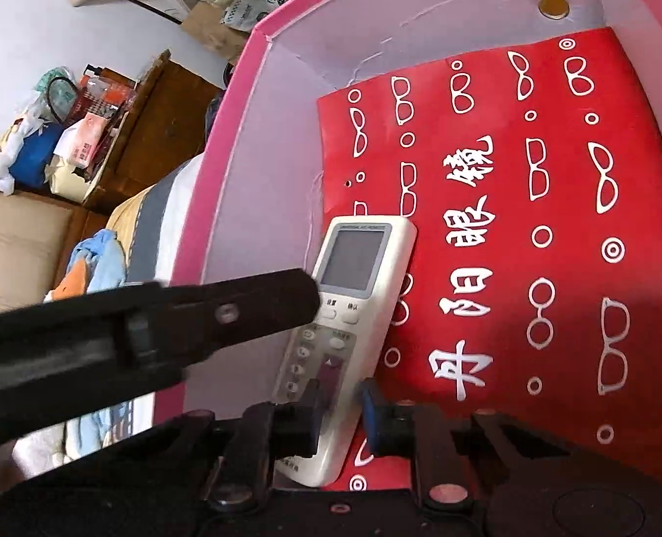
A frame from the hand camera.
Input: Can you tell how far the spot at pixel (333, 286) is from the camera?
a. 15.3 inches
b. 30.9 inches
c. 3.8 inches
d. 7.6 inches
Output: d
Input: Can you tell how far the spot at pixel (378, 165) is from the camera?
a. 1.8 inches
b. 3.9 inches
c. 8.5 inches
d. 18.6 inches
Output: c
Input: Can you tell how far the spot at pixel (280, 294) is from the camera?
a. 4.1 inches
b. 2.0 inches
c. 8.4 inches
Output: a
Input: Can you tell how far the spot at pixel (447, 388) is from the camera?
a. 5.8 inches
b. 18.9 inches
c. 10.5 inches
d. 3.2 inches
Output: a
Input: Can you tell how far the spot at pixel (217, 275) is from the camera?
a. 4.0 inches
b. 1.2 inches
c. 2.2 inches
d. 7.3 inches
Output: d
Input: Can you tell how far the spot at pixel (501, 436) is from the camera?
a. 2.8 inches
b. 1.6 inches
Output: a
